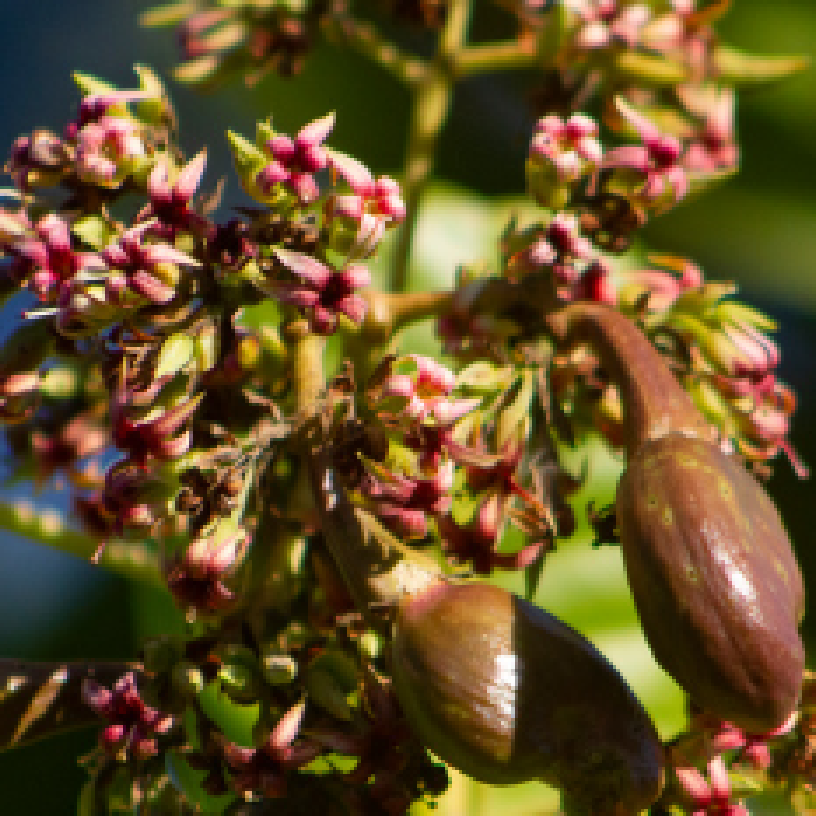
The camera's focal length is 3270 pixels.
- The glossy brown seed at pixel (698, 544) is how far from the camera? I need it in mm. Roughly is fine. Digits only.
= 276
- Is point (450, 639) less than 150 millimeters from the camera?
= No
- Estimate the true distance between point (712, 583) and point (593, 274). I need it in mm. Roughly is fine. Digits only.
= 44
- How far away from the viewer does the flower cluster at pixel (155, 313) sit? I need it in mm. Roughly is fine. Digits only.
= 293
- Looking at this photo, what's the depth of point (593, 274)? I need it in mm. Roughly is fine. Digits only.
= 307
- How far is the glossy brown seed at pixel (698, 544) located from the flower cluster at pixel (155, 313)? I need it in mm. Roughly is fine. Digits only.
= 54
